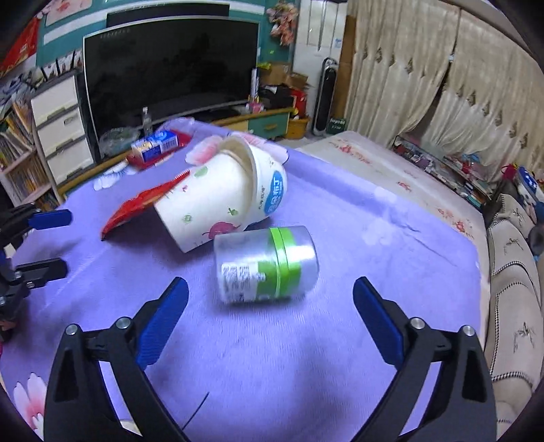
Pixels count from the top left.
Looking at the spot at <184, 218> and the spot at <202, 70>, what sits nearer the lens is the spot at <184, 218>.
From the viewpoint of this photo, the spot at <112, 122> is 97.3 cm away.
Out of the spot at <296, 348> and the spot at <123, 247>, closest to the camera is the spot at <296, 348>.
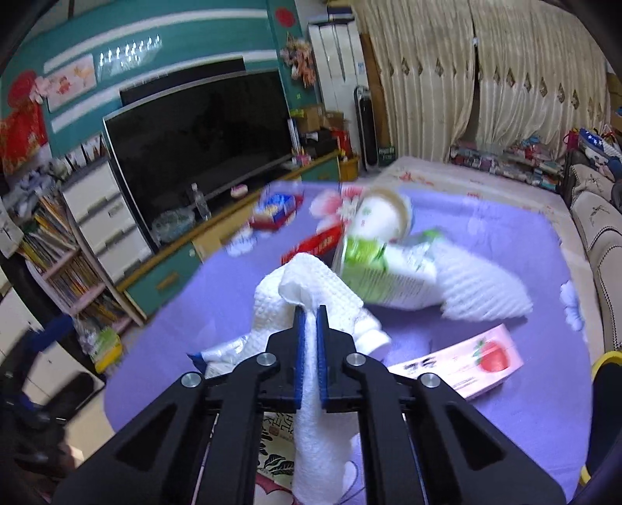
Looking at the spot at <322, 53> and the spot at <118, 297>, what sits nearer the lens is the spot at <118, 297>.
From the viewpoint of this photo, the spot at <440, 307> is 23.3 cm away.
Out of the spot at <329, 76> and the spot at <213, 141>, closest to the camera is the spot at <213, 141>.
